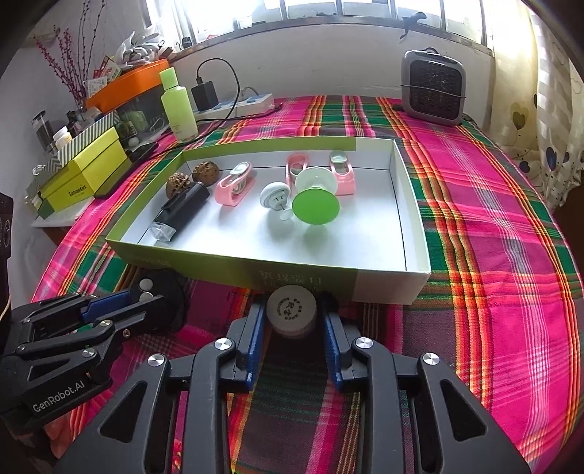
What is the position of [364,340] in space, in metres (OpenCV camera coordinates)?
(0.029, 0.037, 0.079)

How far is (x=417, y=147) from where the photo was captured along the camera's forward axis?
232 mm

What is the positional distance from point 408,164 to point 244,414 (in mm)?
267

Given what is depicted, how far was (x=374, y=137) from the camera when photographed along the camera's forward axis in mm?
256

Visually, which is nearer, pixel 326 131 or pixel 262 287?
pixel 262 287

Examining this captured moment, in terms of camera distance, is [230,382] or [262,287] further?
[262,287]

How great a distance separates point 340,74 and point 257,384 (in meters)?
0.639

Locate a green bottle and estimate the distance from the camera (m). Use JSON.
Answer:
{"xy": [178, 106], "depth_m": 0.312}

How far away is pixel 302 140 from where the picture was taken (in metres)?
0.203

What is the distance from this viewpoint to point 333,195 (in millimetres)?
147

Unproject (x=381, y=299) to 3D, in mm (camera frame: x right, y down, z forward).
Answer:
(52, 32, 119)

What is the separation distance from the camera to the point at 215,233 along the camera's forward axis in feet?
0.599

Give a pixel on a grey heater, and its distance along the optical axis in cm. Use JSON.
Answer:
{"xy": [432, 87], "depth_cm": 24.7}

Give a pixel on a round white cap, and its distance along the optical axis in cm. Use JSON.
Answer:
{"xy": [291, 309], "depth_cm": 11.3}

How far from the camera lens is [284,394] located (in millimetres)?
100

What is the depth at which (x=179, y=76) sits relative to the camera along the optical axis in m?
0.491

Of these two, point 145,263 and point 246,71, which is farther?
point 246,71

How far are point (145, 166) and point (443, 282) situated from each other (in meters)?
0.448

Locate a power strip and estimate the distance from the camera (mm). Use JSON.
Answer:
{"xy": [240, 106], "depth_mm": 387}

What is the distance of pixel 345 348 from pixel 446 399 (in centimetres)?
4.4

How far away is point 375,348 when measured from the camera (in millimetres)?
73
